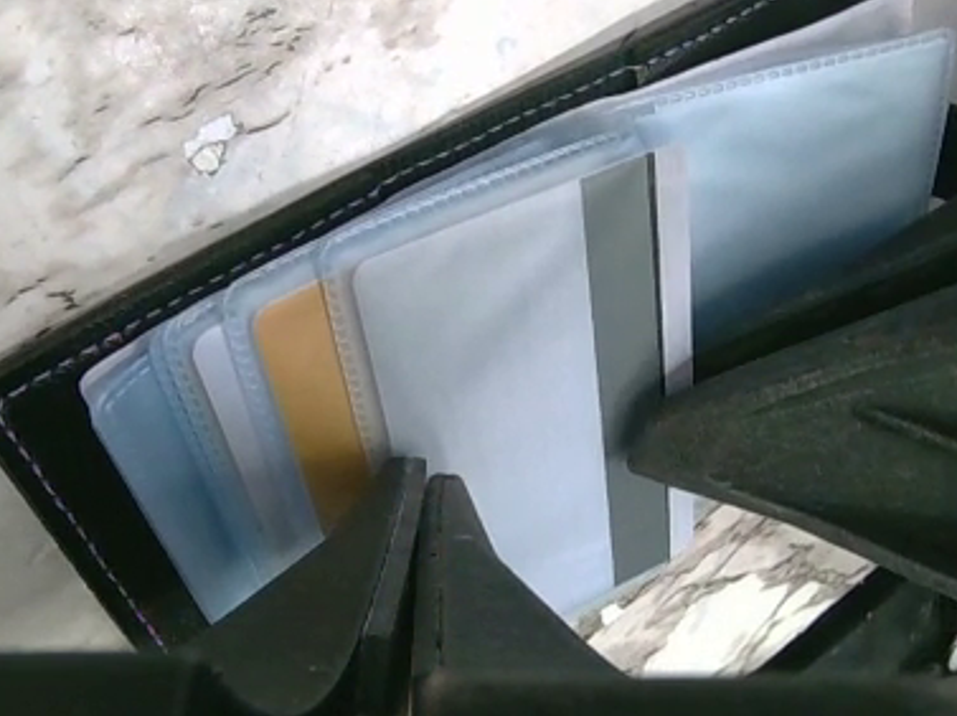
[request] Sweeping your eyes across from the left edge, would the card holder at column 26, row 410 be seen before or after the midpoint?
(A) before
(B) after
[reply] (A)
[request] Which of the image's two halves, right or left, should you print if you want the tan-gold credit card at column 295, row 346 out of the print?
(A) left
(B) right
[reply] (B)
[request] Of the two upright gridlines in a rule-of-thirds overlay, which one, right or left, is closer to the card holder at column 26, row 410?
(A) left
(B) right
[reply] (A)
